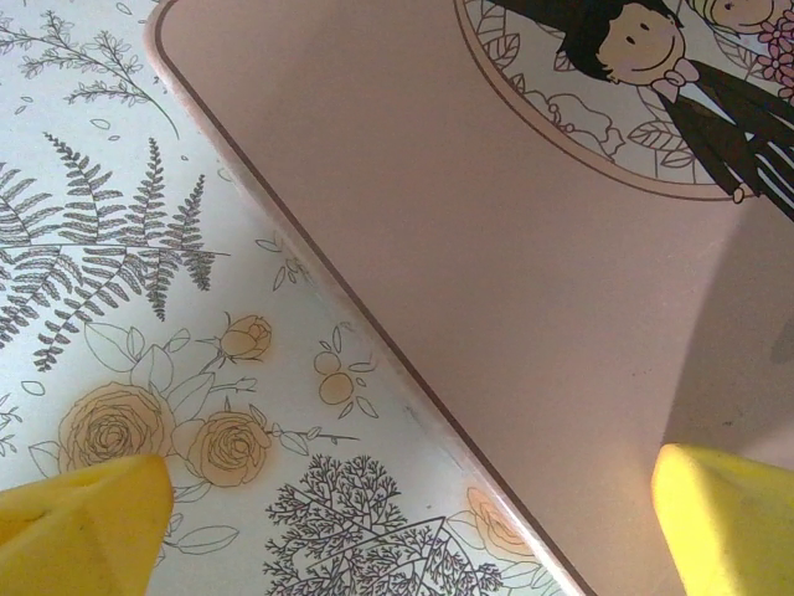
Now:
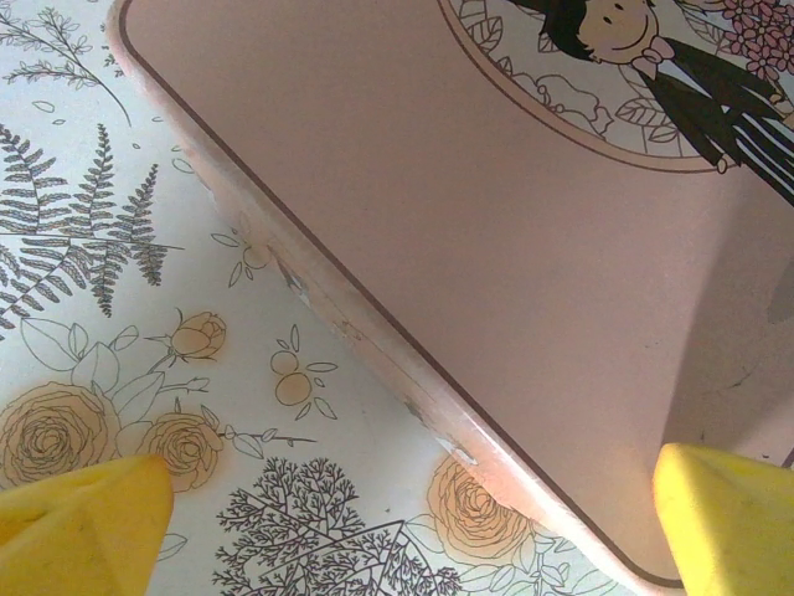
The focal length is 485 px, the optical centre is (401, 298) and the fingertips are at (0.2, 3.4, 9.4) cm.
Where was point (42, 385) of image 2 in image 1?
[105, 385]
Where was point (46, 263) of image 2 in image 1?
[105, 271]
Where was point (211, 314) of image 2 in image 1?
[257, 317]
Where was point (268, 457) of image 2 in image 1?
[313, 454]
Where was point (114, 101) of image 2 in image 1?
[164, 116]
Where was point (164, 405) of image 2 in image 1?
[215, 404]
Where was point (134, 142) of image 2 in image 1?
[182, 154]
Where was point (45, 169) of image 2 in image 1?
[102, 183]
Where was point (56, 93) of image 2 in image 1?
[111, 111]
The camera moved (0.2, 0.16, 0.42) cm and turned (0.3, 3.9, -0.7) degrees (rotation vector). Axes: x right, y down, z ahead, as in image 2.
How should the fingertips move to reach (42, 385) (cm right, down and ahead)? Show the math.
Match in image 1: (105, 385)
Lens distortion: small
With the camera's turn undone = (105, 385) rotated by (-0.3, -3.9, 0.7) degrees = (56, 388)
Shift in x = 56 - 42 = 14 px
Pixels from centre = 56 - 401 = -345 px
Depth = (focal length · move right - pixels from centre · move ahead) / shift = (485 · 0.2 - (-345) · 0.42) / 14 = (97 - (-144.9)) / 14 = 241.9 / 14 = 17.3 cm
Right of the camera ≈ -13.0 cm
Down from the camera ≈ 3.1 cm
Offset = (right, down, depth) - fingertips = (-13.0, 3.1, 17.3) - (0.2, 3.4, 9.4) = (-13.2, -0.3, 7.9) cm
Between the fingers? no
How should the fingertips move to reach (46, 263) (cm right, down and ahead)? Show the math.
Match in image 1: (105, 271)
Lens distortion: small, but the shift is too small to rely on once the turn is undone
Depth by eye ≈ 17.4 cm
Right of the camera ≈ -12.9 cm
Down from the camera ≈ -1.3 cm
Offset = (right, down, depth) - fingertips = (-12.9, -1.3, 17.4) - (0.2, 3.4, 9.4) = (-13.1, -4.7, 8.0) cm
Between the fingers? no
